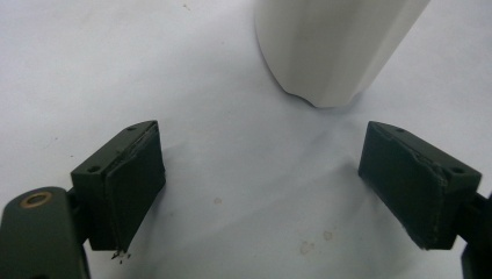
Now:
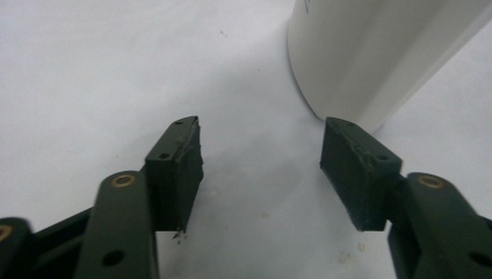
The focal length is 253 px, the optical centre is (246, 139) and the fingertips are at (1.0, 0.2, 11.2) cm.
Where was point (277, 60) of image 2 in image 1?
[242, 33]
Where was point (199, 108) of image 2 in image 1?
[153, 84]
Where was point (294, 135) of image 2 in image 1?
[257, 110]
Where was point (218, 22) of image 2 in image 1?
out of view
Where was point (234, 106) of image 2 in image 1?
[193, 81]
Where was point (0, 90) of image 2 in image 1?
out of view
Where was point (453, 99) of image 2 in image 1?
[443, 68]
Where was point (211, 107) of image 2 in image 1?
[168, 83]
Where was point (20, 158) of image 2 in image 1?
out of view
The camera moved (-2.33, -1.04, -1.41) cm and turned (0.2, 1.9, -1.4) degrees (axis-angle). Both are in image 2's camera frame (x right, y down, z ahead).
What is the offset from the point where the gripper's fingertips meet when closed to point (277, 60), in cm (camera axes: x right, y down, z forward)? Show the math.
In image 1: (242, 33)
Lens distortion: small
Without the rotation = (242, 33) rotated by (-0.2, -1.9, 1.4) degrees = (236, 34)
Disparity in x = 236 - 277 = -41 px
Pixels from centre = 236 - 246 = -10 px
Depth = (focal length * move right - pixels from centre * move ahead) / disparity = (253 * (-2.33) - (-10) * (-1.41)) / (-41) = (-589.49 - 14.1) / (-41) = -603.59 / (-41) = 14.7 cm
Right of the camera = (x - centre x) * depth / focal length = (277 - 246) * 14.7 / 253 = 1.8 cm
Down from the camera = (y - centre y) * depth / focal length = (60 - 139) * 14.7 / 253 = -4.6 cm
From the fingertips = (right, down, depth) - fingertips = (1.8, -4.6, 14.7) - (1.0, 0.2, 11.2) = (0.8, -4.8, 3.5) cm
Is that point where the fingertips would close? no
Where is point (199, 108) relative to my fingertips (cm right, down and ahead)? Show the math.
In image 1: (153, 84)
Lens distortion: small
Without the rotation = (153, 84) rotated by (-0.2, -1.9, 1.4) degrees = (145, 82)
Disparity in x = 145 - 199 = -54 px
Pixels from centre = 145 - 246 = -101 px
Depth = (focal length * move right - pixels from centre * move ahead) / disparity = (253 * (-2.33) - (-101) * (-1.41)) / (-54) = (-589.49 - 142.41) / (-54) = -731.9 / (-54) = 13.6 cm
Right of the camera = (x - centre x) * depth / focal length = (199 - 246) * 13.6 / 253 = -2.5 cm
Down from the camera = (y - centre y) * depth / focal length = (108 - 139) * 13.6 / 253 = -1.7 cm
From the fingertips = (right, down, depth) - fingertips = (-2.5, -1.7, 13.6) - (1.0, 0.2, 11.2) = (-3.5, -1.9, 2.4) cm
Is that point where the fingertips would close? no
